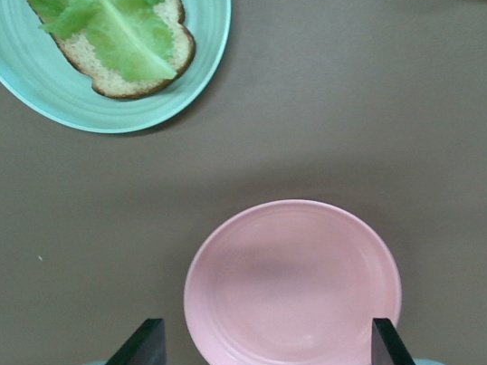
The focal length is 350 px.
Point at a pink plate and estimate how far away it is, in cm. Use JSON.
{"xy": [289, 289], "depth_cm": 34.4}
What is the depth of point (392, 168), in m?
0.325
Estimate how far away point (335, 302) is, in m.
0.349
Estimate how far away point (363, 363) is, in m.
0.344
